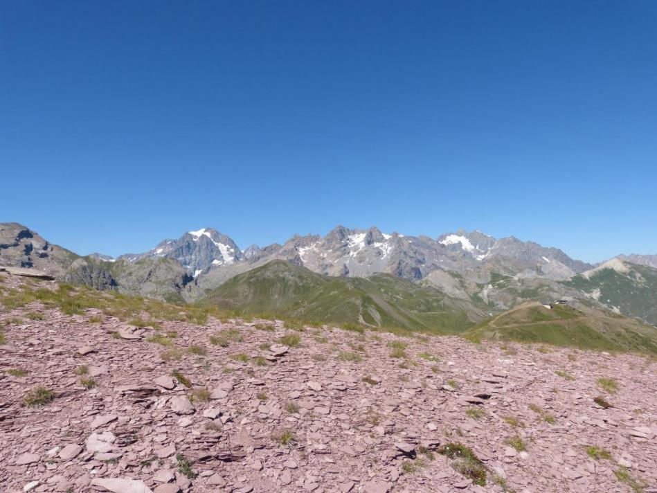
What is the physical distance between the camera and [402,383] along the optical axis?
17219 millimetres

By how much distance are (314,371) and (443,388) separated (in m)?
6.82

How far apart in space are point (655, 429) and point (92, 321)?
99.1ft

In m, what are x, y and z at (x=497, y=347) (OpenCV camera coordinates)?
(14.30, 8.63, 27.80)

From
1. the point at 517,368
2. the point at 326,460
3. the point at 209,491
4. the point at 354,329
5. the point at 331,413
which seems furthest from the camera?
the point at 354,329

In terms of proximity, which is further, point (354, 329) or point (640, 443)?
point (354, 329)

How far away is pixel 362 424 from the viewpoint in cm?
1318

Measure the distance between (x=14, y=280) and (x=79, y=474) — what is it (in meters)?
26.4

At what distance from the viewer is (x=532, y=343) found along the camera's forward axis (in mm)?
30398

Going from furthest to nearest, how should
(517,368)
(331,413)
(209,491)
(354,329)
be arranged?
(354,329) → (517,368) → (331,413) → (209,491)

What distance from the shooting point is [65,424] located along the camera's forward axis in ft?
34.1

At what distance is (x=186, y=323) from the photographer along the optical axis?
885 inches

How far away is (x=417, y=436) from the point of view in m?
13.0

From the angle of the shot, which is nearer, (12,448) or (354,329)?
(12,448)

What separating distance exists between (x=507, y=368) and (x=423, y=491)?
14293 mm

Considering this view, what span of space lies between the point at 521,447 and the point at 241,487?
11.2m

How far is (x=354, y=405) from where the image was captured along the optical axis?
47.1 ft

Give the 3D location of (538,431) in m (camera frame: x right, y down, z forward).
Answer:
(9.47, 8.36, 14.76)

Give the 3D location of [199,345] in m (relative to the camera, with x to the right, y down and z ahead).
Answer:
(-7.09, 5.54, 18.11)

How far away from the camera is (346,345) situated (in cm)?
2221

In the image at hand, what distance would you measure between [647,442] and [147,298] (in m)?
35.7

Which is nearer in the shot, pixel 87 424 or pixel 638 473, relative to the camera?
pixel 87 424

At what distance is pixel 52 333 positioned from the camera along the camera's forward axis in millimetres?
16733
